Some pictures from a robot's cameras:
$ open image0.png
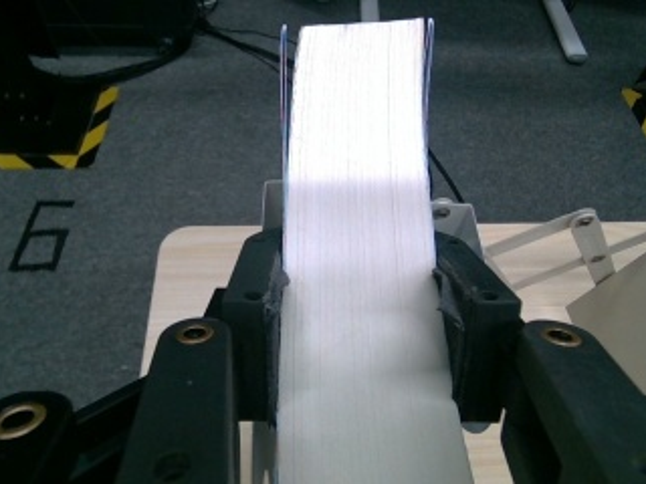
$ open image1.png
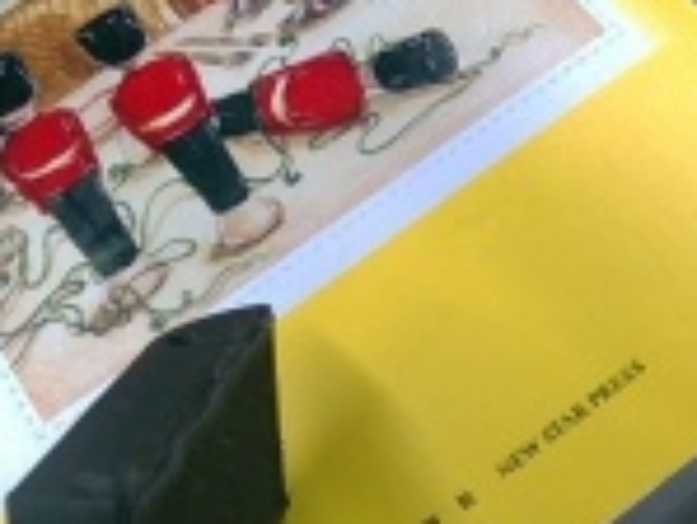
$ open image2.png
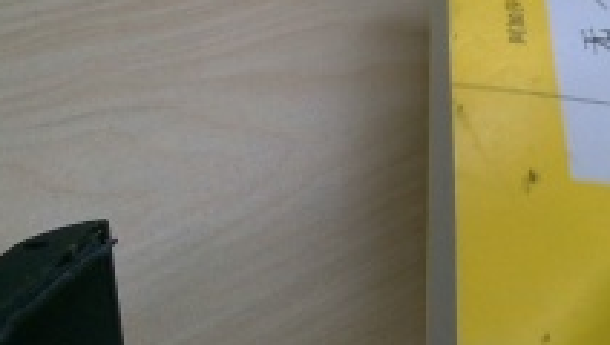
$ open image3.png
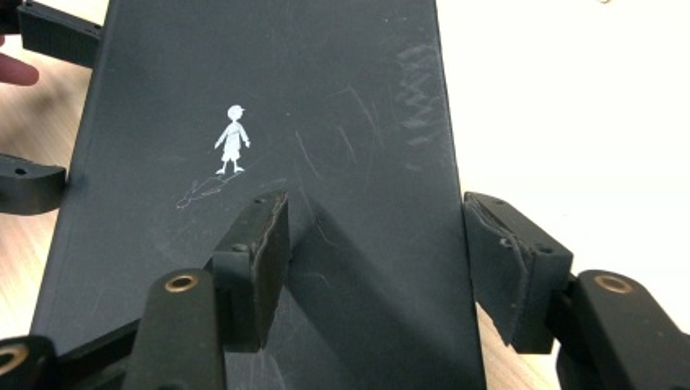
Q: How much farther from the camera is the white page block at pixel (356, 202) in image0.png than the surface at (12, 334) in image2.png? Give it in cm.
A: 3.8
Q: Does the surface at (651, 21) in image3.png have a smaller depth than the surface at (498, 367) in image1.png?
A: no
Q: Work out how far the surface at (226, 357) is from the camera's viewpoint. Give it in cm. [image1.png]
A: 8.3
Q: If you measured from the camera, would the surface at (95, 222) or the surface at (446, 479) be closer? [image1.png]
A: surface at (446, 479)
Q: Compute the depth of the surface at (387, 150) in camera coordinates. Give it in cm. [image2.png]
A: 16.5
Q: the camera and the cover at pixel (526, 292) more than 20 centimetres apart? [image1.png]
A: no
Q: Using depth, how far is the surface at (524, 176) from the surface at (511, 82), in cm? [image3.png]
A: 4.2
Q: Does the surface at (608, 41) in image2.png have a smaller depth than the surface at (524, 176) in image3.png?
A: yes
